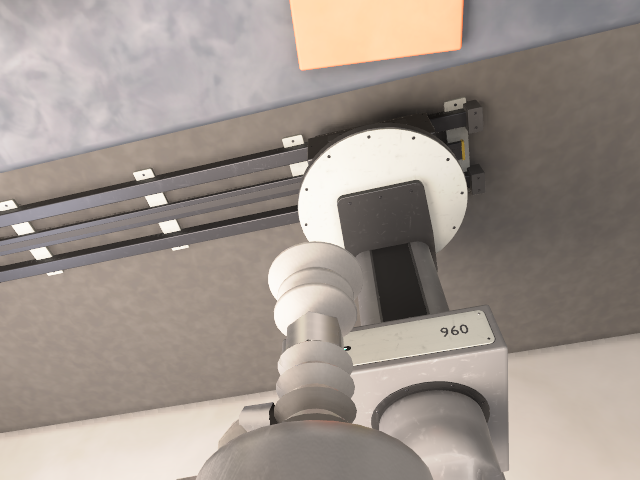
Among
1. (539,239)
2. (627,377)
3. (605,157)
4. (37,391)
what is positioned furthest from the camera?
(37,391)

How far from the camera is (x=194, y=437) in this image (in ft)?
6.33

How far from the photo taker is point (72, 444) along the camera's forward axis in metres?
2.04

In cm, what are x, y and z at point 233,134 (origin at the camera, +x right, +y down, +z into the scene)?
(-24.9, -30.4, 136.1)

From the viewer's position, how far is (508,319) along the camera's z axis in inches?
70.68

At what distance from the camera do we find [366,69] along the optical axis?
45.8cm

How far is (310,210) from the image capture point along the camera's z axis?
47.93 inches

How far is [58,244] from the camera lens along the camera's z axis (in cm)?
158.0

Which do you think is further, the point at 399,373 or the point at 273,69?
the point at 399,373

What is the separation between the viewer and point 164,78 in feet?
1.52

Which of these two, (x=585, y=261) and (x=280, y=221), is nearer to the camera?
(x=280, y=221)

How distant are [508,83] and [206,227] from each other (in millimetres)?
982

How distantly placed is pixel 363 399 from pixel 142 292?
1284 mm

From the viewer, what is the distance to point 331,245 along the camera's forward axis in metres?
0.12

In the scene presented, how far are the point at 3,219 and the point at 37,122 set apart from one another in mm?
1210

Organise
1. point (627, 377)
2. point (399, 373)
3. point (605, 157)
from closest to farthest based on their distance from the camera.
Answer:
point (399, 373) < point (605, 157) < point (627, 377)

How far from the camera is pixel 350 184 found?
1175 millimetres

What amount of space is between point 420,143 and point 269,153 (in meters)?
0.46

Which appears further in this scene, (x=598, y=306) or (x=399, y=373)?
(x=598, y=306)

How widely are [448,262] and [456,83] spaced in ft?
2.03

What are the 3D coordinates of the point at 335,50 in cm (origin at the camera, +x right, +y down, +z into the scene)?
(1.4, -17.3, 43.1)

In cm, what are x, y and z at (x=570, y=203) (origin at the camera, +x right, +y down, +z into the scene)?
(79.5, -11.6, 150.2)

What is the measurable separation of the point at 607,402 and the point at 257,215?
1372 mm
